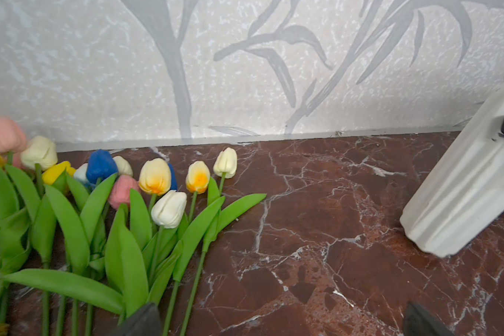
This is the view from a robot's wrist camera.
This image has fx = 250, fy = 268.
### Find the true width of the tulip at 167,212. In mm, please.
about 32 millimetres

### How far is the white flower at 226,163 from where the picture was taken? In mm, please.
about 374 millimetres

